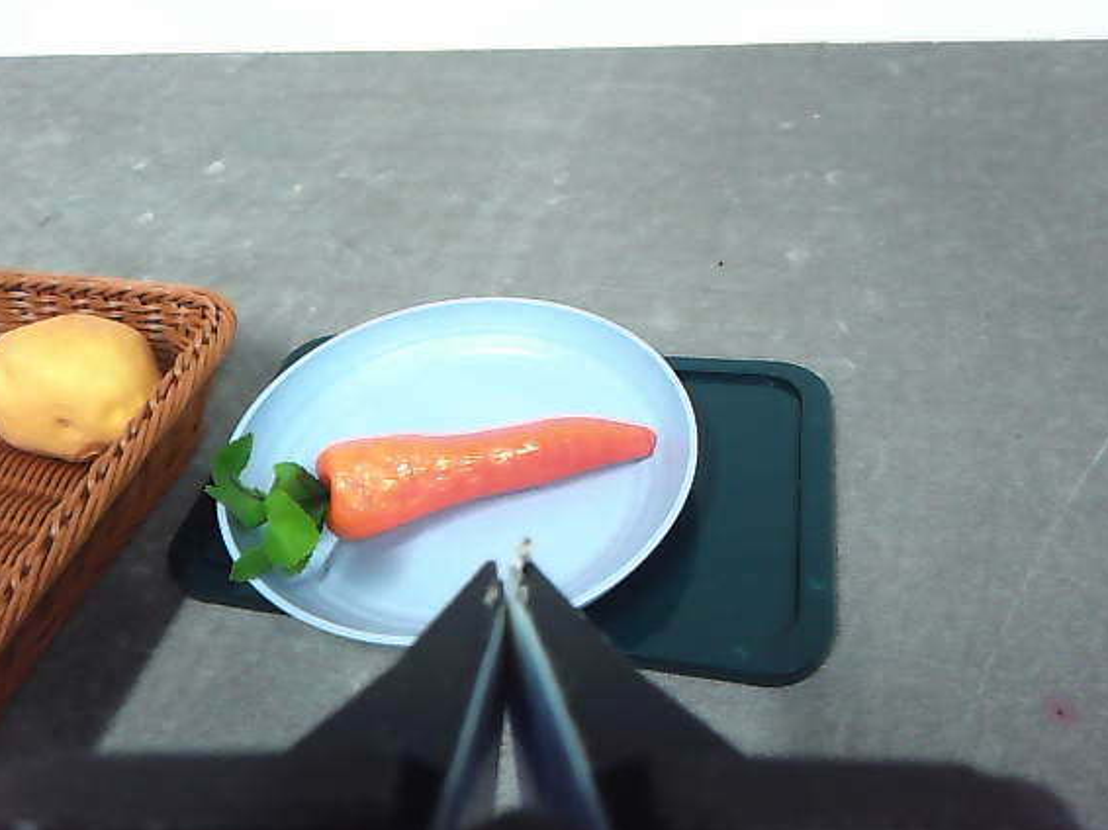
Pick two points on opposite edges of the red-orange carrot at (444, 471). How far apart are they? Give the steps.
Physical size: about 13.4 cm
Opposite edges: (330, 494), (653, 430)
Size in the image = sqrt((653 - 330)^2 + (494 - 430)^2) = 329 px
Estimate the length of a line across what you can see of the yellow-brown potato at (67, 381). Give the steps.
Physical size: about 6.5 cm
Opposite edges: (49, 457), (84, 314)
Size in the image = sqrt((84 - 49)^2 + (457 - 314)^2) = 147 px
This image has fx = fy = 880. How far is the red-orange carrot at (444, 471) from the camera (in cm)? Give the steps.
Depth = focal length * physical size / size in the image = 880 * 13.4 / 329 = 35.8 cm
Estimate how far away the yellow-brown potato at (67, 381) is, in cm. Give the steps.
Depth = focal length * physical size / size in the image = 880 * 6.5 / 147 = 38.9 cm
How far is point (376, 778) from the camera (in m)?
0.056
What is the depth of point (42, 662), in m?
0.349
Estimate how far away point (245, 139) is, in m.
0.677
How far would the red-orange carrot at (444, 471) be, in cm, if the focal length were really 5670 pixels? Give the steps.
Depth = focal length * physical size / size in the image = 5670 * 13.4 / 329 = 230.9 cm
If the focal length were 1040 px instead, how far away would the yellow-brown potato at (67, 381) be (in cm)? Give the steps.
Depth = focal length * physical size / size in the image = 1040 * 6.5 / 147 = 46.0 cm
